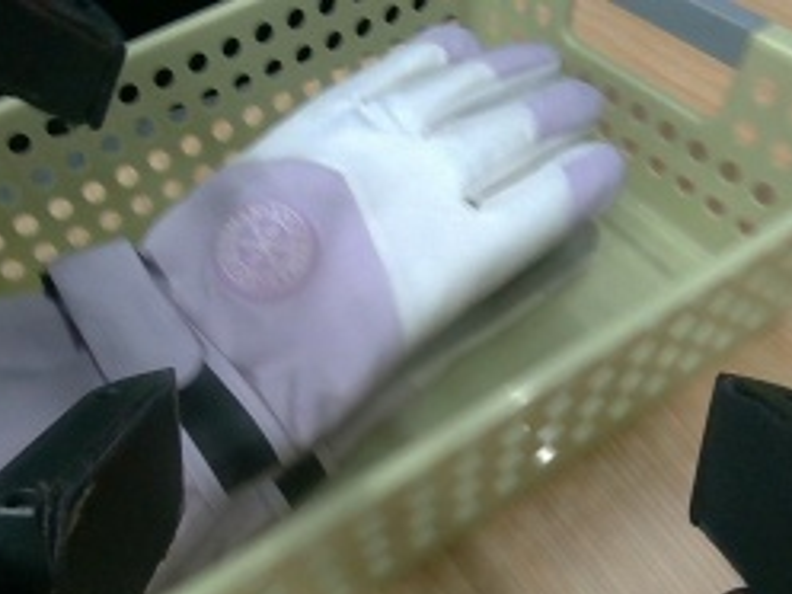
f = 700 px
Which half of the photo would a careless crop have to discard to lose the round embossed badge, right or left? -> Left.
If this photo were flipped horizontally, which side would the round embossed badge be on, right or left? -> Right.
